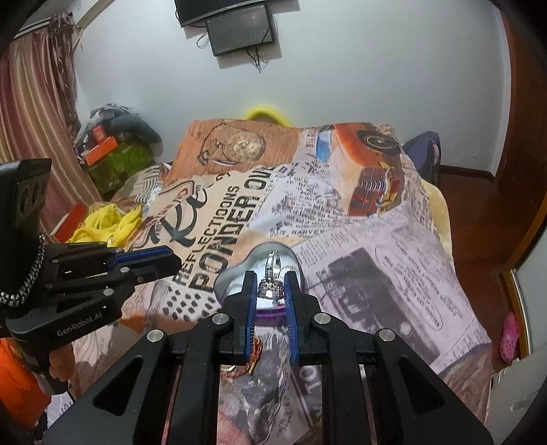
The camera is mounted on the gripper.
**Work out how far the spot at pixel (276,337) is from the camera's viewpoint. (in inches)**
7.4 inches.

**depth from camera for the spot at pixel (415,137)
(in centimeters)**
104.7 centimeters.

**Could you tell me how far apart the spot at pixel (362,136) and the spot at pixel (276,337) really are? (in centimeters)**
63.4 centimeters.

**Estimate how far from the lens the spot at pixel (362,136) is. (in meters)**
0.581 meters.

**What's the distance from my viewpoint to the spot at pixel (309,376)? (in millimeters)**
149 millimeters.

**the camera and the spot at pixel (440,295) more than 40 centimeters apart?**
No.

